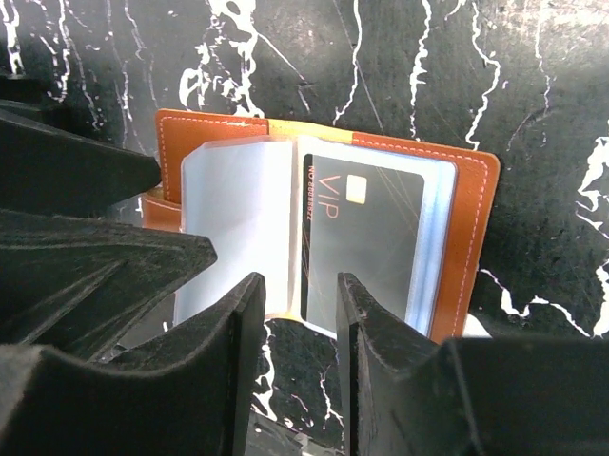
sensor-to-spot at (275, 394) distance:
25.8 cm
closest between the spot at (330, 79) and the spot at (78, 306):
the spot at (78, 306)
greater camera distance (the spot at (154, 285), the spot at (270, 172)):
the spot at (270, 172)
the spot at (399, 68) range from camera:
15.5 cm
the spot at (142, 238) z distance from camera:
14.0 cm
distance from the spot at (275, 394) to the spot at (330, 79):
19.0 cm
